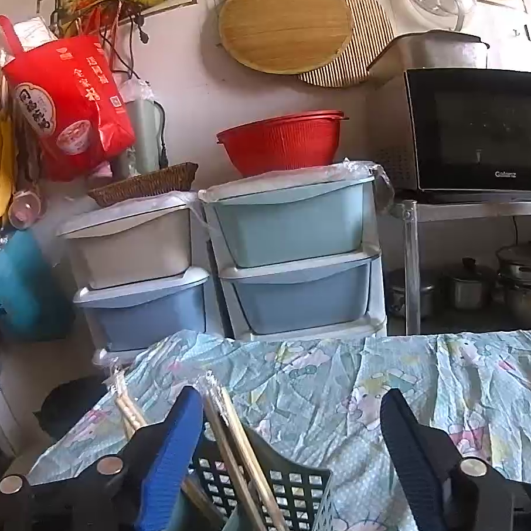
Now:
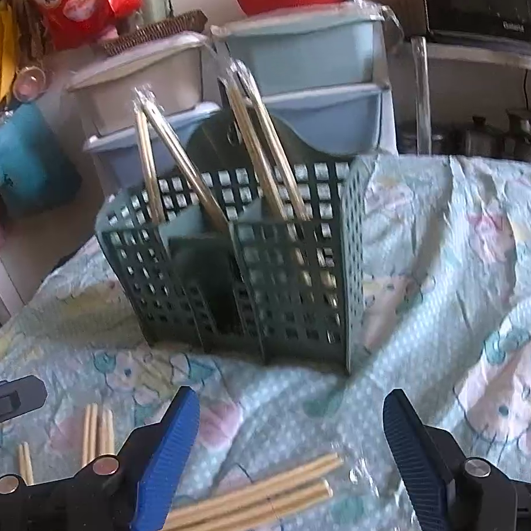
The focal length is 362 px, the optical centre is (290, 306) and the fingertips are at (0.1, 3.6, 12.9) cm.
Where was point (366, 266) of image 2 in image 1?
[342, 512]
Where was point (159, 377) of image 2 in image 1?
out of view
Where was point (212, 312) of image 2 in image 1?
out of view
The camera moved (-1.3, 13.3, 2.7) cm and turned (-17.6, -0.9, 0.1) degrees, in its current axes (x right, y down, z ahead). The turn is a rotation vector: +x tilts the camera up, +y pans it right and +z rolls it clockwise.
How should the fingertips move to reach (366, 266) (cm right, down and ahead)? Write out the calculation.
Match in image 1: (342, 512)
Lens distortion: too large to triangulate
Estimated depth ≈ 32.2 cm
Right of the camera = (x − centre x) × depth ÷ focal length = (366 − 290) × 32.2 ÷ 362 = 6.8 cm
Down from the camera = (y − centre y) × depth ÷ focal length = (266 − 306) × 32.2 ÷ 362 = -3.6 cm
From the fingertips = (right, down, depth) − fingertips = (6.8, -3.6, 32.2) − (0.1, 3.6, 12.9) = (6.7, -7.2, 19.3) cm
Between the fingers? no
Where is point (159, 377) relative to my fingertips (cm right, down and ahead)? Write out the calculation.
Match in image 1: out of view, so can't triangulate
Estimated depth ≈ 25.1 cm
Right of the camera ≈ -9.7 cm
Down from the camera ≈ 5.3 cm
From the fingertips = (right, down, depth) − fingertips = (-9.7, 5.3, 25.1) − (0.1, 3.6, 12.9) = (-9.8, 1.7, 12.2) cm
Between the fingers? no
